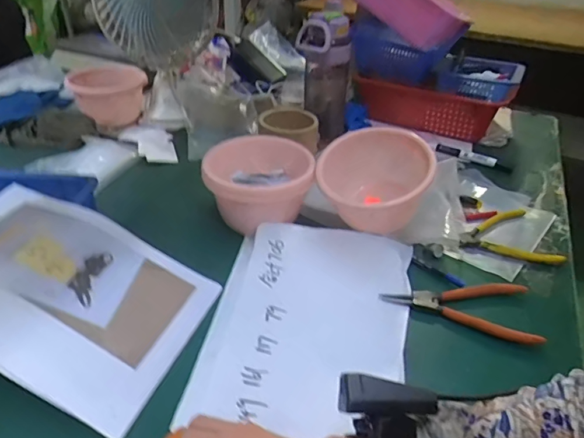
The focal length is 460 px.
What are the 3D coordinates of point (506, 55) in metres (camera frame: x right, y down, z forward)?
(0.955, -0.729, 2.051)

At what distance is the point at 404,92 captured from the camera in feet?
3.052

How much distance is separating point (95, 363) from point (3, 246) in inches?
6.89

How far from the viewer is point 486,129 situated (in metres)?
0.963

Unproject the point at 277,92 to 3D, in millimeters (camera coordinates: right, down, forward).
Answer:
(-30, -274, 999)

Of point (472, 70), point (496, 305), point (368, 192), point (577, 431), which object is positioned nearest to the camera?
point (577, 431)

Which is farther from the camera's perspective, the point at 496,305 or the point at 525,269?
the point at 525,269

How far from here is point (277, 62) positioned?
3.503 ft

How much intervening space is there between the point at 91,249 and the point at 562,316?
54.6 cm

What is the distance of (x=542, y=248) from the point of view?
0.656m

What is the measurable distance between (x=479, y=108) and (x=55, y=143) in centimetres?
81.3

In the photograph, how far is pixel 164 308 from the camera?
0.516m

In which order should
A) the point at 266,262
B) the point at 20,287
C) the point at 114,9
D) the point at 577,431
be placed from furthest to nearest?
the point at 114,9
the point at 266,262
the point at 20,287
the point at 577,431

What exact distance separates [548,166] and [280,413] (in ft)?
2.364

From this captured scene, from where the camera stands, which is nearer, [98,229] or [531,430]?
[531,430]

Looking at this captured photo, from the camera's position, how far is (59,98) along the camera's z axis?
0.938 m

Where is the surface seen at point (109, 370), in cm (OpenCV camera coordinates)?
(-17.2, 14.3, 43.7)

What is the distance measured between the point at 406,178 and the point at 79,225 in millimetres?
432

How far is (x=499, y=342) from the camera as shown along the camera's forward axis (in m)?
0.507

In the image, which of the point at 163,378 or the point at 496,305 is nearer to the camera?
the point at 163,378

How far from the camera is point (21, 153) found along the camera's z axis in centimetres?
84.1

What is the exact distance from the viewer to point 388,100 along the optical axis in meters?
0.967

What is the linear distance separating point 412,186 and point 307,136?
0.201m
